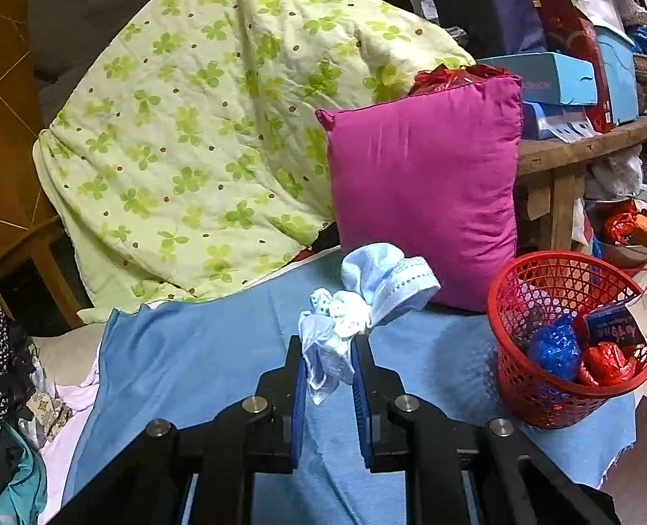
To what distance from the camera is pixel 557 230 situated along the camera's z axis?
1.799 ft

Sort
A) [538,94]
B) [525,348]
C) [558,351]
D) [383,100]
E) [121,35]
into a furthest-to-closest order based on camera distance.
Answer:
1. [121,35]
2. [383,100]
3. [538,94]
4. [525,348]
5. [558,351]

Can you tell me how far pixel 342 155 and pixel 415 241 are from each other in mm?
203

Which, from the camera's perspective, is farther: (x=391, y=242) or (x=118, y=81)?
(x=118, y=81)

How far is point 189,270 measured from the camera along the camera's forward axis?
91.7cm

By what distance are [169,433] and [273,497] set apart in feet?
1.09

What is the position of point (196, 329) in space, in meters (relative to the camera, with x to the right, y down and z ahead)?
(-0.315, 0.165, 0.723)

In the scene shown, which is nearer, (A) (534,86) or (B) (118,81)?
(A) (534,86)

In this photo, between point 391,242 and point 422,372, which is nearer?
point 422,372

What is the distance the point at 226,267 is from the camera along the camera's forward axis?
94.8 centimetres

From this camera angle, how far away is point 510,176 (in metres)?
0.36

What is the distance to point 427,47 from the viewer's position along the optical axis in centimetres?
57.2

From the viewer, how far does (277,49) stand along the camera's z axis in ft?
2.37

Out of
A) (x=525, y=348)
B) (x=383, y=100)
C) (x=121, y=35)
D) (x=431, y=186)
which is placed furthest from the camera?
(x=121, y=35)

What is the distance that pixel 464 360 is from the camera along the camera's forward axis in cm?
41.5

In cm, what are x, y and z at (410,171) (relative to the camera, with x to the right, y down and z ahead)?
(12.8, -13.4, 43.8)

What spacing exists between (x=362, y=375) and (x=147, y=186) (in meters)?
1.08

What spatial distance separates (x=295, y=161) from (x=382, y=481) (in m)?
0.84

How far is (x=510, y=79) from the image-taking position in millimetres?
304

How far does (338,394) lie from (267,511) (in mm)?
201

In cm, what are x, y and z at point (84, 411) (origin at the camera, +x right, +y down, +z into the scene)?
(-59.4, 36.9, 54.2)

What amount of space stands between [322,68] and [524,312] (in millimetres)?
694

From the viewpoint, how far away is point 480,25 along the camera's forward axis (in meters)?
0.51
